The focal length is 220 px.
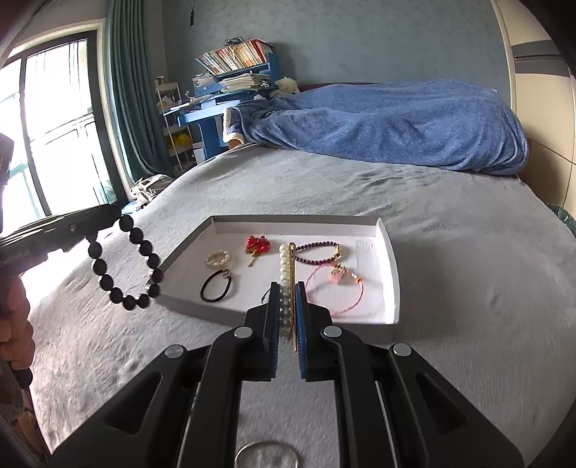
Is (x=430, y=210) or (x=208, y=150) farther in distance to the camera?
(x=208, y=150)

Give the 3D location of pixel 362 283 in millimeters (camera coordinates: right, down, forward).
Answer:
(93, 57, 253)

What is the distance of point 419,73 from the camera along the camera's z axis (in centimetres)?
103.3

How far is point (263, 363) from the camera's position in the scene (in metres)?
0.07

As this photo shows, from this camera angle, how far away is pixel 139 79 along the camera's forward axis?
1.30m

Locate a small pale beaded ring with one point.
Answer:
[217,259]

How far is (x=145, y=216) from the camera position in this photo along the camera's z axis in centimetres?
50.5

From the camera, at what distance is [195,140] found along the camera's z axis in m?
2.01

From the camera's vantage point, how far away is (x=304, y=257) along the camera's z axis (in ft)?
1.04

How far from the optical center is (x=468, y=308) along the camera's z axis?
190 millimetres

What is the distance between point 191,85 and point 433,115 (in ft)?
6.81

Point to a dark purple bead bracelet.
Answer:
[319, 254]

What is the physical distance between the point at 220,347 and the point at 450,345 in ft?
0.75

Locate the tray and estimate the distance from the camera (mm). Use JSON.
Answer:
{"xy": [392, 274], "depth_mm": 222}

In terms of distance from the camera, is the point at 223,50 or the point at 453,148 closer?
the point at 453,148

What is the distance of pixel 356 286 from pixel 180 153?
2.25m

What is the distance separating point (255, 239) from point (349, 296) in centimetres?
17.6

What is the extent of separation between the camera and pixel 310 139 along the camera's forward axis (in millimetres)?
881

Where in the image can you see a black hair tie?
(216,286)

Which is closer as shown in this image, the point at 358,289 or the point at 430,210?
the point at 358,289

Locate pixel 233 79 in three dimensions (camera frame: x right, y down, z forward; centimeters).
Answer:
(-30.8, -93.6, 105.1)

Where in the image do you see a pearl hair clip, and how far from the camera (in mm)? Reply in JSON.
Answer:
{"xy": [286, 274], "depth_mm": 126}

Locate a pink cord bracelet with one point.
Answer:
[338,288]
